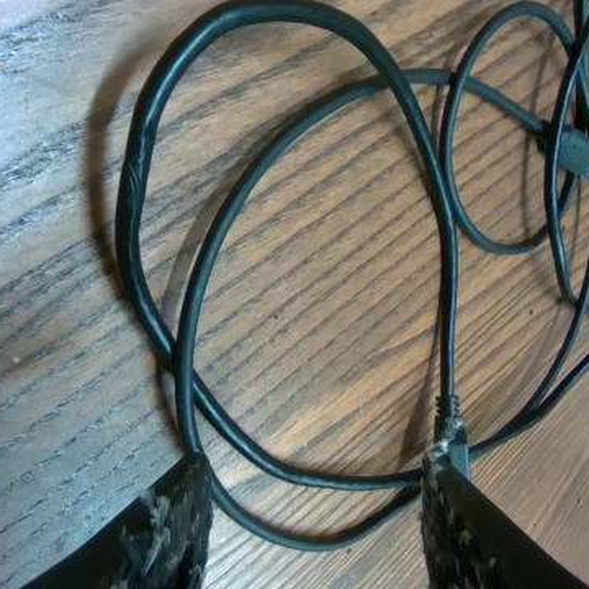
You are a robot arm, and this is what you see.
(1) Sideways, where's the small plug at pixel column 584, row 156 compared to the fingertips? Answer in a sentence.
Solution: That's 108mm right.
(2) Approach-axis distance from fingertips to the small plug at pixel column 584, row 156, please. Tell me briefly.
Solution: 150mm along the approach axis.
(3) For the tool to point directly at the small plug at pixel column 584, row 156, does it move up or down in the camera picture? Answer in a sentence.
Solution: It has to go up to point at the small plug at pixel column 584, row 156.
